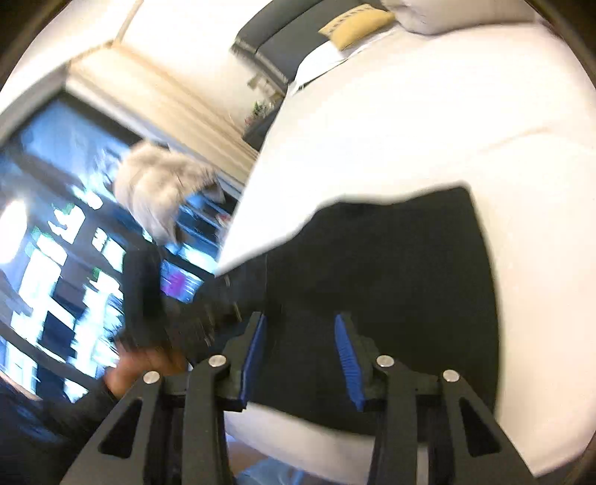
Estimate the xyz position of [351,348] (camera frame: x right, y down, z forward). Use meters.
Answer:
(0.022, 0.037, 0.088)

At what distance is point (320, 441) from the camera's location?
0.487 ft

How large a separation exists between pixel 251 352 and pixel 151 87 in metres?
2.12

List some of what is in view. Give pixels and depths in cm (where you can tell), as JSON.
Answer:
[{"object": "dark headboard", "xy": [272, 41]}, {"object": "pale jacket", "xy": [164, 186], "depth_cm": 108.3}, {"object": "yellow cushion", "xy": [354, 26]}, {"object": "pants", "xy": [390, 268], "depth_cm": 19.5}]

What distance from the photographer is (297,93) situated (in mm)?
1106

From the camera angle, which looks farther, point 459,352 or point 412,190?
point 412,190

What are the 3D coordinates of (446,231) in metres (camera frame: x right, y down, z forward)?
(0.132, -0.024, 0.171)

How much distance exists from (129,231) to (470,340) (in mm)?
1682

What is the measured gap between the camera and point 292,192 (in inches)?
17.24

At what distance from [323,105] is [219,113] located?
1.57 metres

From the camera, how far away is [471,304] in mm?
131

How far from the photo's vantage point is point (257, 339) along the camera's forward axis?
0.10 m

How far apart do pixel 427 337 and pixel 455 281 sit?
4.9cm

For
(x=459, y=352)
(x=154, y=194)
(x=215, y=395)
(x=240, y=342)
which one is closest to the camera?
(x=215, y=395)

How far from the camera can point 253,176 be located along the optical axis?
70.3cm

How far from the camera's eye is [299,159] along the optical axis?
50.0 centimetres

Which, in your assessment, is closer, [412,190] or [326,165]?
[412,190]

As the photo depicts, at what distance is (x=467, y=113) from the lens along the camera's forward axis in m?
0.21
